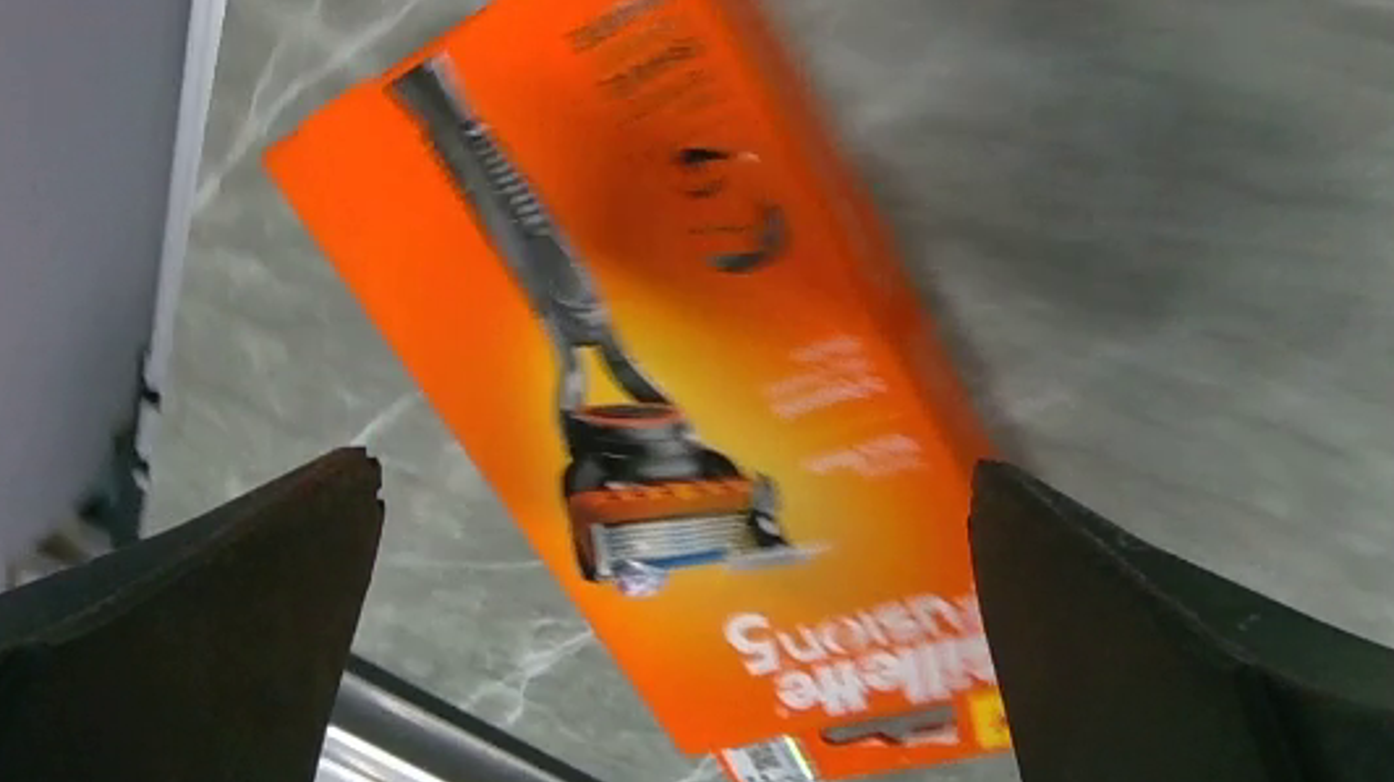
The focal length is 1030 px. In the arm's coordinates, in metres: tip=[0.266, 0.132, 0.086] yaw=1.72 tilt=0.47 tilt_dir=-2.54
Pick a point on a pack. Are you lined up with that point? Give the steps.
Pack: at (668, 354)
Spot straight below the gripper: (746, 327)
Offset right in the image ~ -0.015 m
Offset up in the image ~ -0.008 m
Image right, in the arm's axes = (cos(yaw), sin(yaw)) = (cos(1.72), sin(1.72)) = (-0.149, 0.989)
Image up, in the arm's axes = (-sin(yaw), cos(yaw)) = (-0.989, -0.149)
Move = offset right * image right + offset up * image up = -0.015 * (-0.149, 0.989) + (-0.008) * (-0.989, -0.149) = (0.010, -0.014) m
New position = tip + move = (0.266, 0.132) + (0.010, -0.014) = (0.276, 0.118) m
Distance to move = sqrt(0.010**2 + (-0.014)**2) = 0.017 m
Lined up (within 0.02 m)? 0.017 < 0.02, so yes
